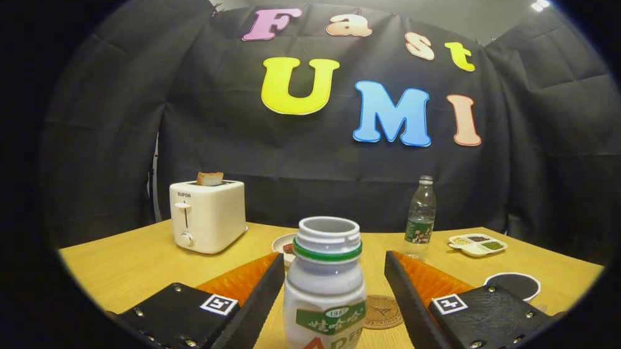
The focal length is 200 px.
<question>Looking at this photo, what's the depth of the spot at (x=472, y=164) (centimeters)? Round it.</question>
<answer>~71 centimeters.</answer>
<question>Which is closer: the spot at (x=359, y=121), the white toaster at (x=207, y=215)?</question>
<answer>The white toaster at (x=207, y=215).</answer>
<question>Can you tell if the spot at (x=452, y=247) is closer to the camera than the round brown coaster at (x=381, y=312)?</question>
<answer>Nope.</answer>
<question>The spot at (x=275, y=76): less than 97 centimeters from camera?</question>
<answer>Yep.</answer>
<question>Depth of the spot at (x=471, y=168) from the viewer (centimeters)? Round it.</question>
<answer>~71 centimeters.</answer>
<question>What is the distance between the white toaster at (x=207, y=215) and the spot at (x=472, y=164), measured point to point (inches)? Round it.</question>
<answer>~39 inches.</answer>
